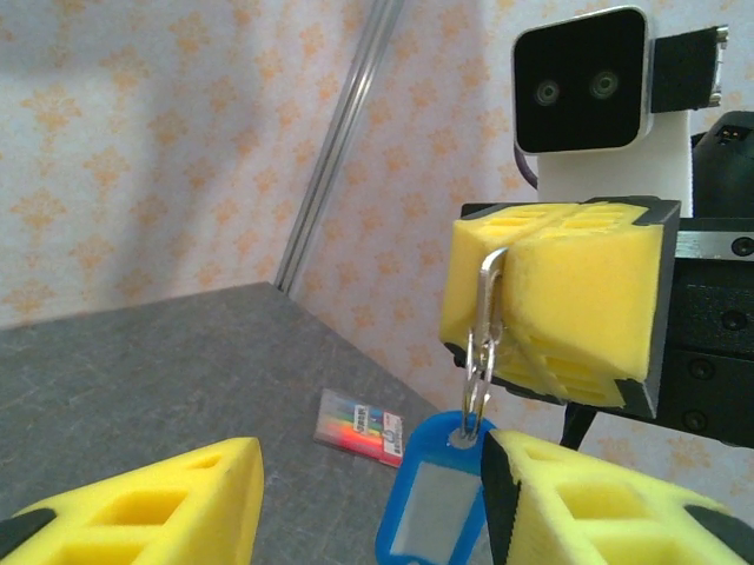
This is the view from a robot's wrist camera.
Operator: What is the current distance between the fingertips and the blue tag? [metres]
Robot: about 0.020 m
